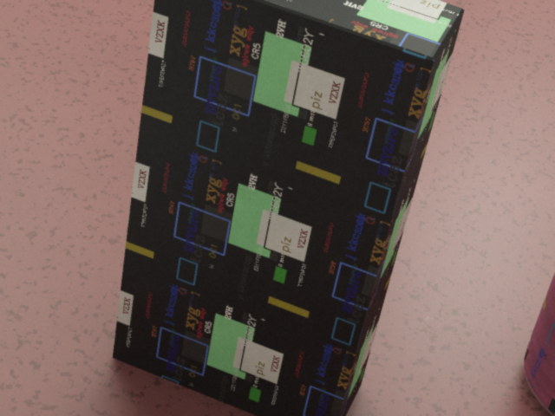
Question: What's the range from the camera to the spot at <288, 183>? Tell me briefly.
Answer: It's 493 millimeters away.

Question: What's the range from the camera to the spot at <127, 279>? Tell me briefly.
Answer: It's 548 millimeters away.

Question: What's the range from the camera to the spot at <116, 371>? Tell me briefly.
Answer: It's 572 millimeters away.

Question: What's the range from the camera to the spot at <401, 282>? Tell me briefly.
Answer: It's 643 millimeters away.

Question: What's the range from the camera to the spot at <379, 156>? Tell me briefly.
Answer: It's 473 millimeters away.

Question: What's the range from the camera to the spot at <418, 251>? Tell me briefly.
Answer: It's 662 millimeters away.

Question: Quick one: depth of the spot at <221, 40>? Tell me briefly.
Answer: The depth is 471 millimeters.

